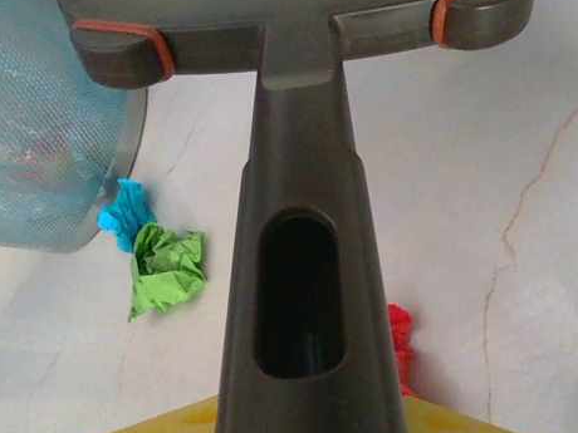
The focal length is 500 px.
[INFO] camera depth of the dark grey brush seen at (299,16): 0.12 m.
[INFO] farther item, the spot at (57,213) vs the translucent blue bin seen at (4,129): The spot at (57,213).
[INFO] closer one (the spot at (424,151), the spot at (10,60)): The spot at (424,151).
[INFO] the spot at (219,350) to the spot at (346,161) depth separation: 0.21 m.
[INFO] lens-to-spot at (180,305) distance: 0.32 m.
[INFO] viewer distance to the spot at (447,388): 0.19 m.
[INFO] true distance the spot at (346,161) to the spot at (180,305): 0.26 m.
